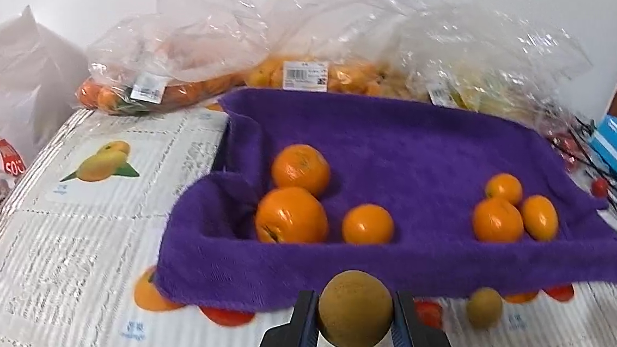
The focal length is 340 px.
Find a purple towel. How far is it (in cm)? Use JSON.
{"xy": [424, 162], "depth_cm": 31.7}
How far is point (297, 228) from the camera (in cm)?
18.5
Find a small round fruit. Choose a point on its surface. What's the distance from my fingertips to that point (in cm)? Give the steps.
Where the fingertips would meet: at (352, 302), depth ≈ 13.1 cm
Small round fruit: at (366, 223), depth ≈ 20.8 cm
Forward = object depth - fingertip depth = 20.8 - 13.1 = 7.7 cm
Right of the fingertips ≈ 0.9 cm
Down from the fingertips ≈ -3.0 cm
Straight-line distance = √(forward² + right² + down²) = √(7.7² + 0.9² + (-3.0)²) = 8.3 cm
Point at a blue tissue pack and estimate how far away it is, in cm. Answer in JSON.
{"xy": [615, 140], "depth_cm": 36.4}
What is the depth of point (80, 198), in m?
0.215
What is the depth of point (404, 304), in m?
0.108
